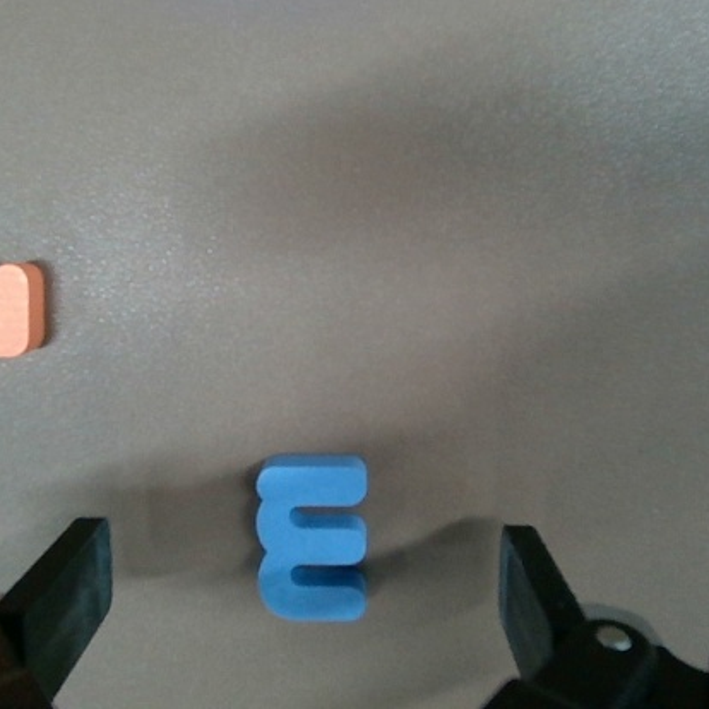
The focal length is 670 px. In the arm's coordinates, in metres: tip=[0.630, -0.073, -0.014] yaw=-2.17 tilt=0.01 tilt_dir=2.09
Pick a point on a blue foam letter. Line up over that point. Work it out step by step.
Blue foam letter: pixel (310, 581)
Where the gripper would land: (306, 556)
Offset right in the picture: about 0.002 m
Offset up in the picture: about 0.001 m
Picture right, in the arm's axes = (cos(yaw), sin(yaw)) = (cos(-2.17), sin(-2.17)) = (-0.564, -0.826)
Picture up, in the arm's axes = (-sin(yaw), cos(yaw)) = (0.826, -0.564)
Move = offset right * picture right + offset up * picture up = 0.002 * (-0.564, -0.826) + 0.001 * (0.826, -0.564) = (0.000, -0.002) m
Target = tip + move = (0.630, -0.073) + (0.000, -0.002) = (0.630, -0.075) m
Length of the move = sqrt(0.000^2 + (-0.002)^2) = 0.002 m
Already lined up (within 0.02 m)? 0.002 < 0.02, so yes
